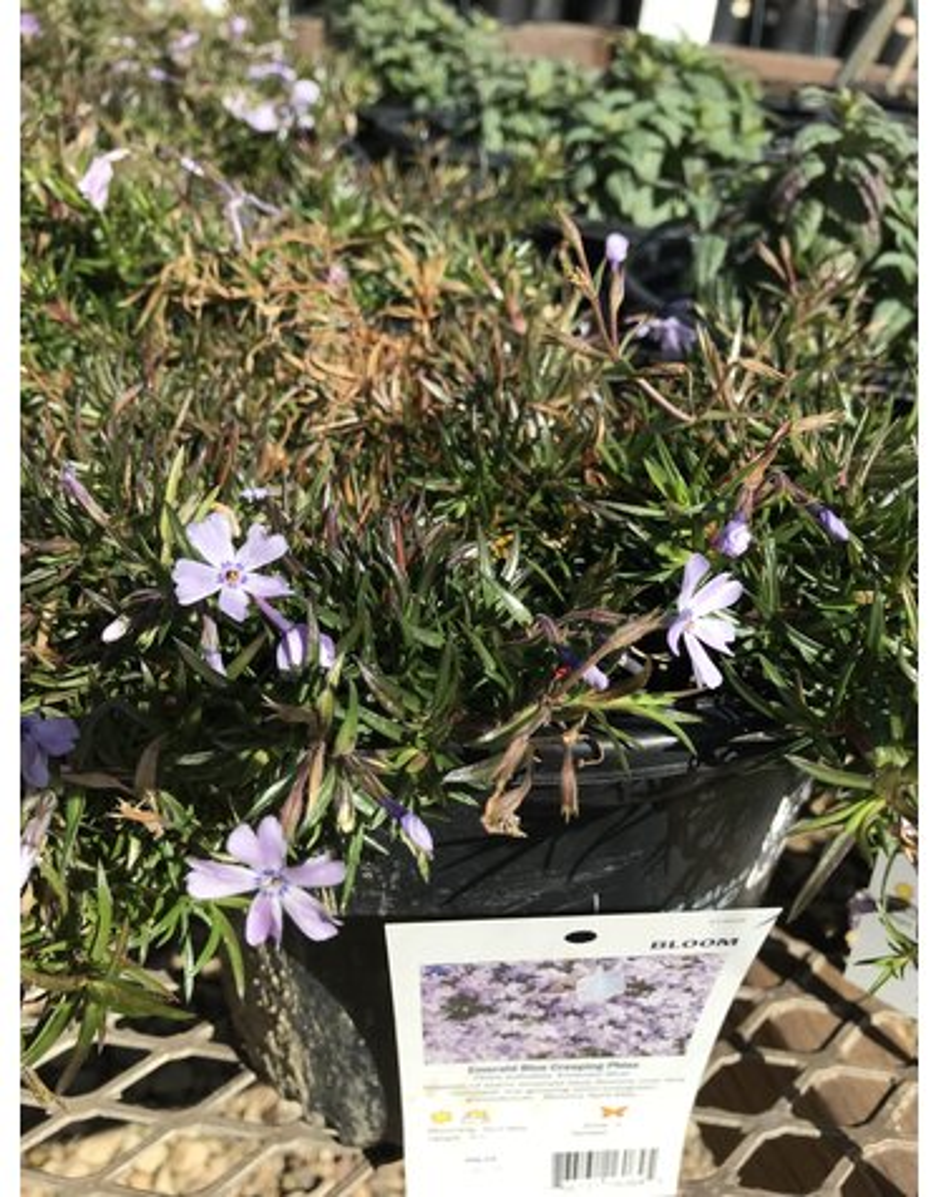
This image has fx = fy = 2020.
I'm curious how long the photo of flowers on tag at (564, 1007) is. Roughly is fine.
5 cm.
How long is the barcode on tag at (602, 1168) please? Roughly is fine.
2 cm.
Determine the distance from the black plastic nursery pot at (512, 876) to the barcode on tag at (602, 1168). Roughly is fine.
7 cm.
